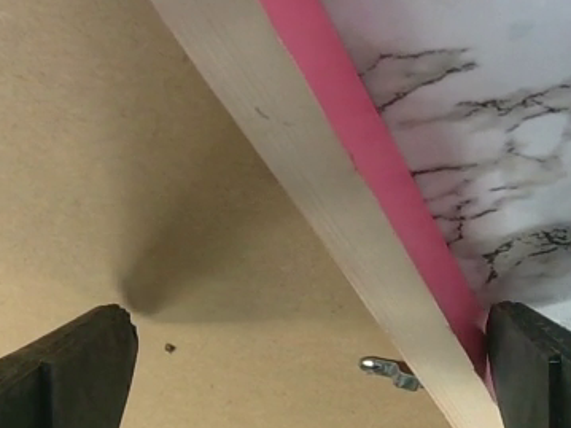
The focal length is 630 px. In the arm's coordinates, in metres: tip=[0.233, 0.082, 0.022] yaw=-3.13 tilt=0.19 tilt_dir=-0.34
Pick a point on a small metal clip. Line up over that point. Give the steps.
Small metal clip: at (371, 363)
Where the gripper would land: (313, 302)
Offset right in the image ~ 0.016 m
Offset up in the image ~ -0.023 m
Image right, in the arm's axes = (cos(yaw), sin(yaw)) = (cos(-3.13), sin(-3.13)) = (-1.000, -0.012)
Image up, in the arm's axes = (-sin(yaw), cos(yaw)) = (0.012, -1.000)
Move = offset right * image right + offset up * image up = 0.016 * (-1.000, -0.012) + (-0.023) * (0.012, -1.000) = (-0.016, 0.023) m
Goal = tip + move = (0.233, 0.082) + (-0.016, 0.023) = (0.217, 0.105) m
Length of the move = sqrt((-0.016)**2 + 0.023**2) = 0.028 m
Lined up before moving (within 0.02 m)? 0.028 >= 0.02, so no
